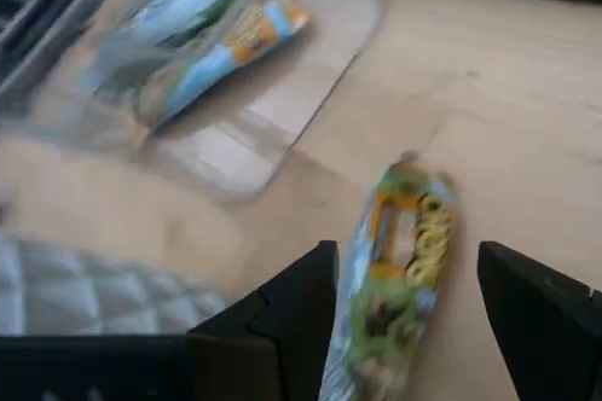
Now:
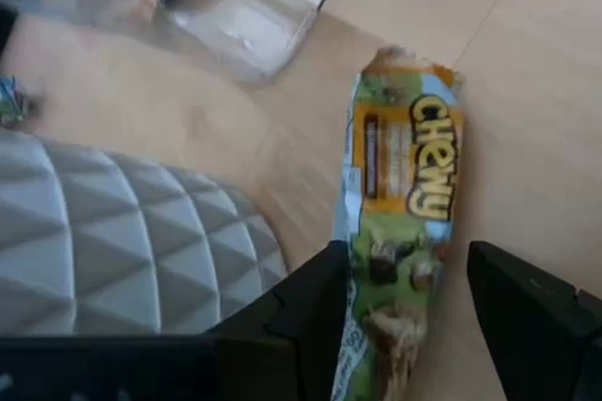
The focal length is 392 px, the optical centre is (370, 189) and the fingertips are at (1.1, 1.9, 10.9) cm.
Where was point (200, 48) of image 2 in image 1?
[184, 172]
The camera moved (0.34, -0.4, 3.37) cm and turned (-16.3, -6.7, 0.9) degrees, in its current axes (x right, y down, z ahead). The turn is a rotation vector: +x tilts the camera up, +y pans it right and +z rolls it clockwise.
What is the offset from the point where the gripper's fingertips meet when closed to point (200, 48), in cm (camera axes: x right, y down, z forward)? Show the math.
Match in image 1: (184, 172)
Lens distortion: small
Without the rotation = (184, 172) rotated by (16.3, 6.7, -0.9) degrees = (229, 62)
Parallax in x = 229 - 200 = 29 px
Pixels from centre = 229 - 370 = -141 px
Depth = (focal length · move right - pixels from centre · move ahead) / parallax = (392 · 0.34 - (-141) · 3.37) / 29 = (133.28 - (-475.17)) / 29 = 608.45 / 29 = 21.0 cm
Right of the camera = (x - centre x) · depth / focal length = (200 - 370) · 21.0 / 392 = -9.1 cm
Down from the camera = (y - centre y) · depth / focal length = (48 - 189) · 21.0 / 392 = -7.6 cm
From the fingertips = (right, down, depth) - fingertips = (-9.1, -7.6, 21.0) - (1.1, 1.9, 10.9) = (-10.2, -9.5, 10.1) cm
Between the fingers? no
